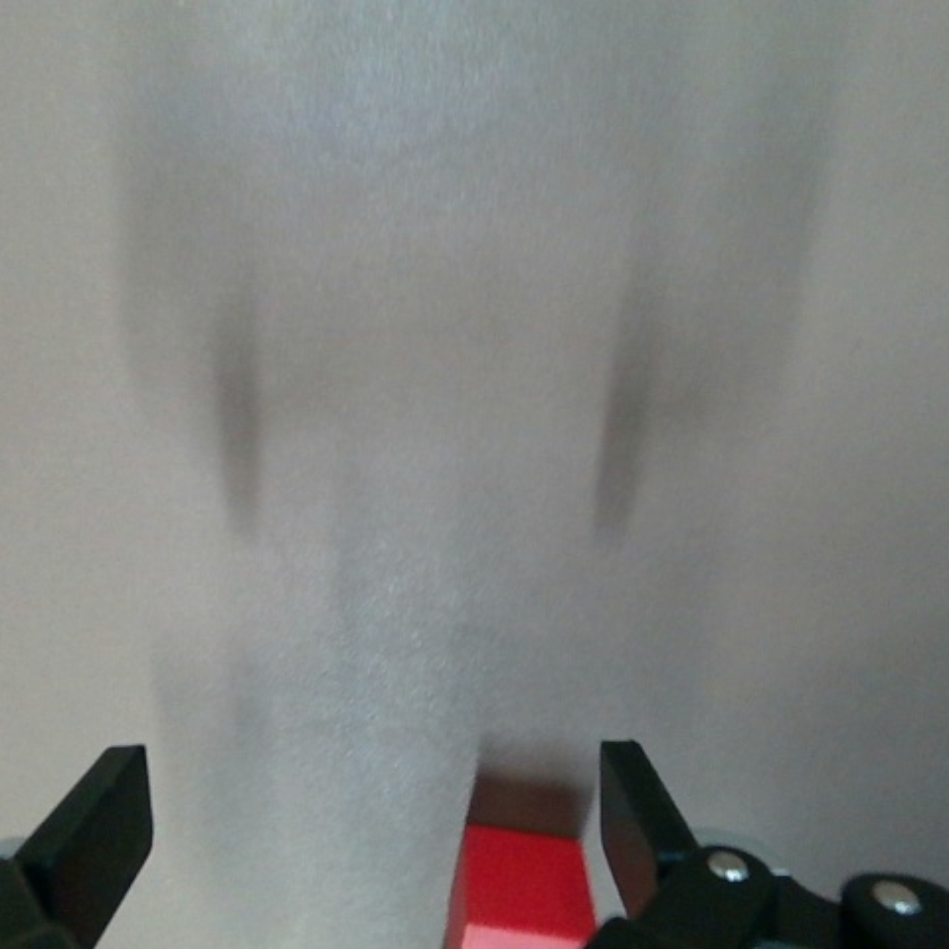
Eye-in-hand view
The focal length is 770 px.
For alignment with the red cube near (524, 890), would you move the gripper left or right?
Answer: Right
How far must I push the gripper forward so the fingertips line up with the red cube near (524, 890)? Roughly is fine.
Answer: Around 3 cm
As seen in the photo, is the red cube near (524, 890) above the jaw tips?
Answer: No
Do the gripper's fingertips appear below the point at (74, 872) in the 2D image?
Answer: No
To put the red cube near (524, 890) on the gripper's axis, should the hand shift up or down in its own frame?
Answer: Down
